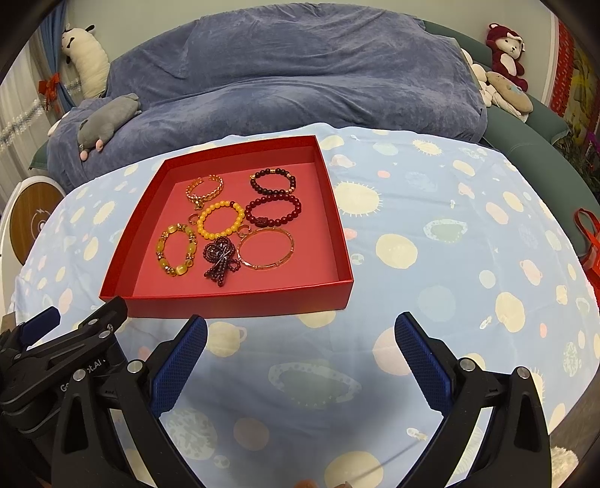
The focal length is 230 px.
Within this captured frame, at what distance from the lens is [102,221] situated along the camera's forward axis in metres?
0.30

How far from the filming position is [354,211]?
0.889 feet

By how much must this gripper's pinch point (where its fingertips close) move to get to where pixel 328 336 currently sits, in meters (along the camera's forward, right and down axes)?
(0.057, 0.022, 0.034)

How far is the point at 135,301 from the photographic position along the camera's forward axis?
164 mm

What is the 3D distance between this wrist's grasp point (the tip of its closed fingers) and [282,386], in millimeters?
79

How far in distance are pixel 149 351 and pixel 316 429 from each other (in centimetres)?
17.0

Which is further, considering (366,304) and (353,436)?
(366,304)

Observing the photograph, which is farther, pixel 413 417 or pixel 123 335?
pixel 123 335

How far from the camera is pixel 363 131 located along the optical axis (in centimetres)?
40.4

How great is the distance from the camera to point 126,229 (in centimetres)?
21.4

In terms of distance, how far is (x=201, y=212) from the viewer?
288 mm

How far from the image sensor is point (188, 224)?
0.907 feet

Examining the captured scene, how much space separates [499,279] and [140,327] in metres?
0.41

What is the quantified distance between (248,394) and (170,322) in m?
0.10

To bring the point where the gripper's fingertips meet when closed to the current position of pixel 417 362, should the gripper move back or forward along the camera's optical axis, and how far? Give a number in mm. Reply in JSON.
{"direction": "back", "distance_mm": 51}

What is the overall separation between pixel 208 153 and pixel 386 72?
1063 mm

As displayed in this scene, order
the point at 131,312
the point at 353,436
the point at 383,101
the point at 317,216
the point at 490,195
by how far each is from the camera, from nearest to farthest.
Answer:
the point at 353,436
the point at 131,312
the point at 317,216
the point at 490,195
the point at 383,101

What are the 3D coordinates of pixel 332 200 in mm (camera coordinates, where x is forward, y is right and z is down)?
(216, 30, -50)

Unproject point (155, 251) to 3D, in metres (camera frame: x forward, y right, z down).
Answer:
(0.251, -0.184, -0.001)

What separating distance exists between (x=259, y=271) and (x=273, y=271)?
15 mm

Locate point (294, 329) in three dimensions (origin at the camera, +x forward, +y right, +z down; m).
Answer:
(0.192, -0.006, 0.065)

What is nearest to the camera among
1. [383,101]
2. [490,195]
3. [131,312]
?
[131,312]

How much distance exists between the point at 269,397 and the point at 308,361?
0.144ft

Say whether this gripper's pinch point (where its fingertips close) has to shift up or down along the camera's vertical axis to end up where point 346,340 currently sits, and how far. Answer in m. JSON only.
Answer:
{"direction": "down", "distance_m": 0.037}

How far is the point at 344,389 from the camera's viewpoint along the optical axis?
158 mm

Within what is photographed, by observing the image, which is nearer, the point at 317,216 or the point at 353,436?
the point at 353,436

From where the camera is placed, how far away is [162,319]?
19.9cm
